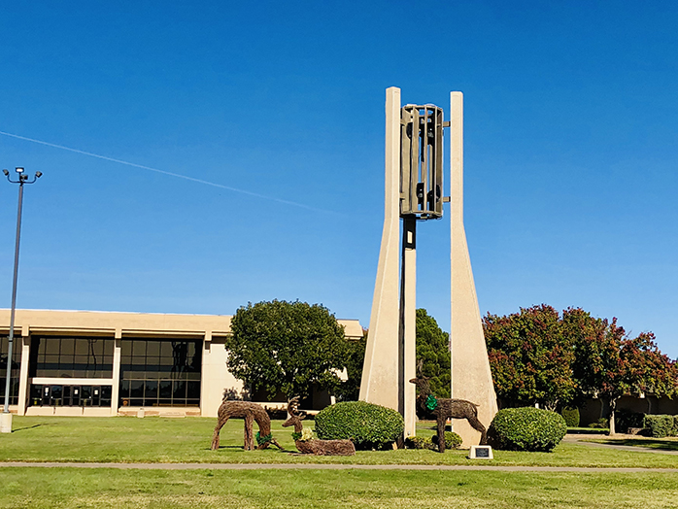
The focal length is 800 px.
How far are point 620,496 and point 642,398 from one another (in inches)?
1666

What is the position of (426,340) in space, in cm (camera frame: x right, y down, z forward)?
(807, 789, 7386)

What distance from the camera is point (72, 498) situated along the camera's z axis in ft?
42.6

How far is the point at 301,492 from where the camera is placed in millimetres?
14080

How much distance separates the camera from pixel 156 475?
16430 millimetres

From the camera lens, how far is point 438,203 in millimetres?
28305

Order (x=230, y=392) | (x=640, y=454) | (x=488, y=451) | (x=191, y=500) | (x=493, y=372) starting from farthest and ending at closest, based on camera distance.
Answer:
1. (x=230, y=392)
2. (x=493, y=372)
3. (x=640, y=454)
4. (x=488, y=451)
5. (x=191, y=500)

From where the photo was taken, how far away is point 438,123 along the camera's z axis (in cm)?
2876

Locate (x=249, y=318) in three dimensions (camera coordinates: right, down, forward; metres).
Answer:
(-6.50, 4.60, 58.11)

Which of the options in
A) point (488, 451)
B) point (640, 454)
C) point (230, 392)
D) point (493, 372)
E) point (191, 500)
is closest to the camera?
point (191, 500)

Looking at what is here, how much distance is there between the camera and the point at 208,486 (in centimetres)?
1471

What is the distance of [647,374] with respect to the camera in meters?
43.4

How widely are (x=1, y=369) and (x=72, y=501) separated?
58030 millimetres

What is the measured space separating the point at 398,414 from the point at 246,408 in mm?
5059

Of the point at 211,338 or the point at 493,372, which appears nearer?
the point at 493,372

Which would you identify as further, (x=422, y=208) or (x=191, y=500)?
(x=422, y=208)

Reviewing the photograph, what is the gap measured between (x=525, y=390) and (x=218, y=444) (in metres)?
24.4

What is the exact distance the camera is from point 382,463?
65.1 feet

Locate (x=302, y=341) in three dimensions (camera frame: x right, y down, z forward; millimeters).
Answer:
(-2570, 6128, 56686)

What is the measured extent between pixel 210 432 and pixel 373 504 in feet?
76.4

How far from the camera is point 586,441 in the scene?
3515 cm

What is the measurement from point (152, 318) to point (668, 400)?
38371mm

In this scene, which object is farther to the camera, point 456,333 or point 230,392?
point 230,392
